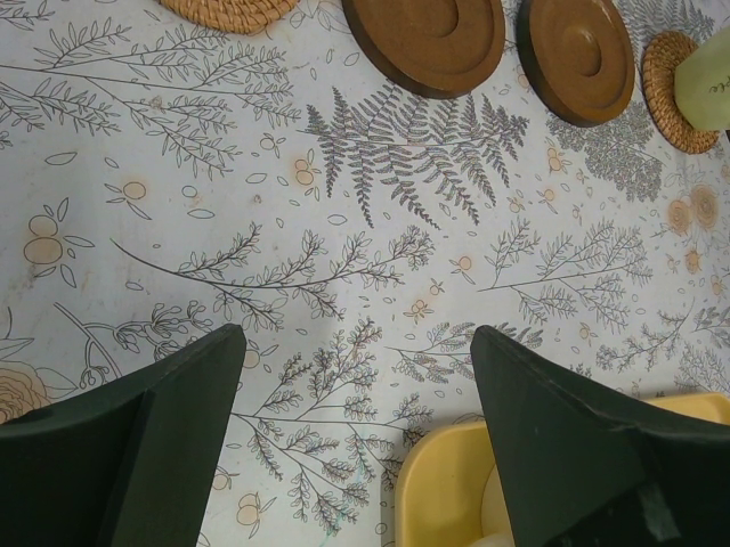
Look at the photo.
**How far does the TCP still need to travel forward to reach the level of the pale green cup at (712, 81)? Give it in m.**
0.241

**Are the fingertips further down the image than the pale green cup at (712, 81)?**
yes

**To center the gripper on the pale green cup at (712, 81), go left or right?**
right

